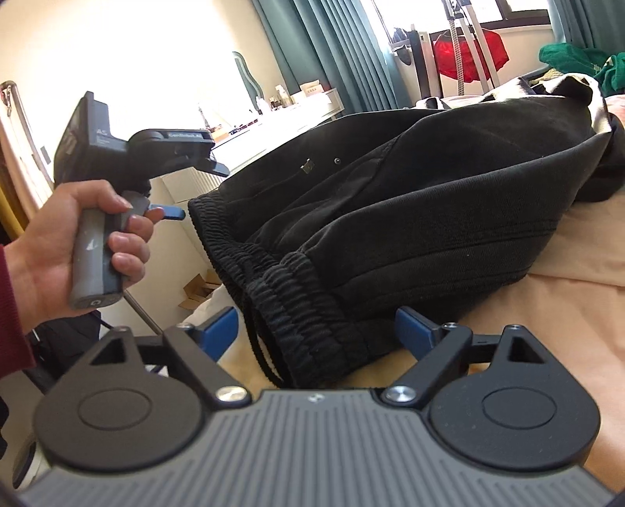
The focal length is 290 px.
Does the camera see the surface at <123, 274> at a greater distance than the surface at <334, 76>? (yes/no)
No
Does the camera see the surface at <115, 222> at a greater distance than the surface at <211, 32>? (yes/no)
No
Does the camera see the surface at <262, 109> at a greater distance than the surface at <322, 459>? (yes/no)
Yes
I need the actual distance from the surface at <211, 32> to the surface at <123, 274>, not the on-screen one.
1.89 m
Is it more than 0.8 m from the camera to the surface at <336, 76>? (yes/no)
Yes
